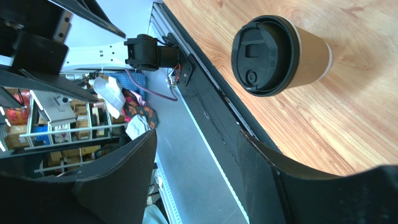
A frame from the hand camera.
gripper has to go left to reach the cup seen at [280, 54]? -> nope
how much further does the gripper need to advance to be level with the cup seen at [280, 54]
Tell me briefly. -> The gripper's remaining advance to be level with the cup seen at [280, 54] is 8.7 cm.
